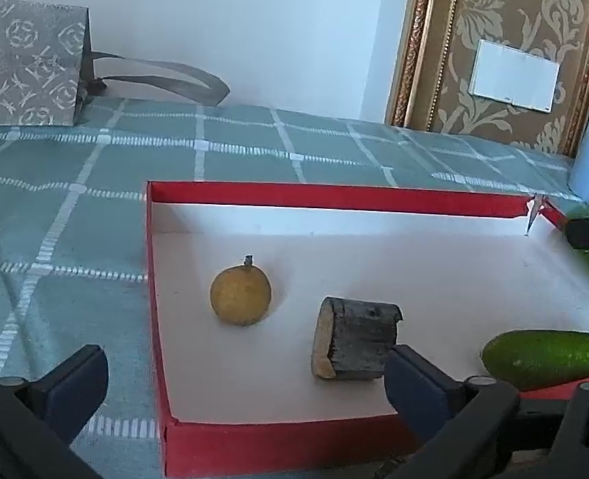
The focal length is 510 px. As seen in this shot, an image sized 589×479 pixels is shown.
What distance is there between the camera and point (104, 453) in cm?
16.9

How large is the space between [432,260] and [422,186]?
0.516 ft

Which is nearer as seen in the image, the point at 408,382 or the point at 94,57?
the point at 408,382

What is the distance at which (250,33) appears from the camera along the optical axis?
731 mm

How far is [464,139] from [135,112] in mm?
452

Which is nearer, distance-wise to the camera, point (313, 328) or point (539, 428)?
point (539, 428)

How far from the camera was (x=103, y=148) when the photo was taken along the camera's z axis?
0.422 metres

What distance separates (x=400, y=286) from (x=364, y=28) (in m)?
0.584

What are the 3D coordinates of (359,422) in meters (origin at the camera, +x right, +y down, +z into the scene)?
(0.023, 0.063, 0.167)

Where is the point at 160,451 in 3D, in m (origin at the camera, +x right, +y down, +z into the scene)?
(-0.047, 0.077, 0.169)

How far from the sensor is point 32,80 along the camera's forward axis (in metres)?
0.419

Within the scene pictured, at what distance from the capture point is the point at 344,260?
32.2 cm

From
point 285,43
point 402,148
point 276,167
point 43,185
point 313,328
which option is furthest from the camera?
point 285,43

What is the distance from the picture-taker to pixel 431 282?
319mm

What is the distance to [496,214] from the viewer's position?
15.52 inches

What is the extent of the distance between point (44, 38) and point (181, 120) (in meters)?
0.173

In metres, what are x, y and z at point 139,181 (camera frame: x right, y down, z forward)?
(-0.120, -0.045, 0.379)

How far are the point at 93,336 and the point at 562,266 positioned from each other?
34.5cm

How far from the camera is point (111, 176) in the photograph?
37.9 cm

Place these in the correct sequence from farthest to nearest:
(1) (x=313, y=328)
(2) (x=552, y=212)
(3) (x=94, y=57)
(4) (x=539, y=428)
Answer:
1. (3) (x=94, y=57)
2. (2) (x=552, y=212)
3. (1) (x=313, y=328)
4. (4) (x=539, y=428)

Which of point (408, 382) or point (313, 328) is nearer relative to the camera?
point (408, 382)

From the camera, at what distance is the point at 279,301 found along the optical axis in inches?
10.73

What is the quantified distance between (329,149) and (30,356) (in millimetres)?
390
